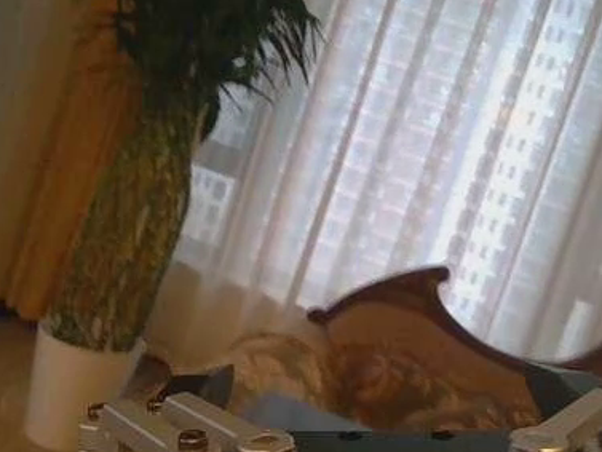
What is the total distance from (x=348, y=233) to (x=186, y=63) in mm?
995

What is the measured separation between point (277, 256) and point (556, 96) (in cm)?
125.5

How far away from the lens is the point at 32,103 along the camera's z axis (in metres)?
2.471

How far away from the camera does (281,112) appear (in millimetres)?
2574

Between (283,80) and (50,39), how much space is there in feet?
2.908

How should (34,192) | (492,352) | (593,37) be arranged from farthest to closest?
(34,192) → (593,37) → (492,352)

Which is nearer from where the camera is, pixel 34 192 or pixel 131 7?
pixel 131 7

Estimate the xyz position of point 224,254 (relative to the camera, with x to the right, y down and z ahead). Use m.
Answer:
(-0.315, 0.118, 2.647)

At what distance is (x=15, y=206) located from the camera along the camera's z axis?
258.9 cm

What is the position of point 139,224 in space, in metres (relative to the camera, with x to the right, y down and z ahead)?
(-0.469, -0.005, 1.879)

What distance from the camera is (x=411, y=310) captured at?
1855 millimetres

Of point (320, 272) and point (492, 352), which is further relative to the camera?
point (320, 272)

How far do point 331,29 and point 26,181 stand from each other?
1.360 metres

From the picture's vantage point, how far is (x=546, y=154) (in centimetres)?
232.8

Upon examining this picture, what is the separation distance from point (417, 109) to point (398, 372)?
1179 millimetres

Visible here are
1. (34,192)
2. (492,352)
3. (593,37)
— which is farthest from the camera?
(34,192)

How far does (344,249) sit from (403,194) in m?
0.323

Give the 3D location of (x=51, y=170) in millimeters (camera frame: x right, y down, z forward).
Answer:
(-997, -225, 2603)

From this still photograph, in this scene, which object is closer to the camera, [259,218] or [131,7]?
[131,7]

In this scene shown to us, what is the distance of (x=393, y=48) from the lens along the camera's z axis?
2.451 metres

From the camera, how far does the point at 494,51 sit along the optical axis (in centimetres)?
236.1

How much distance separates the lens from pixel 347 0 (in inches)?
98.27

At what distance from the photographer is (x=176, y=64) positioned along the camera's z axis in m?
1.816
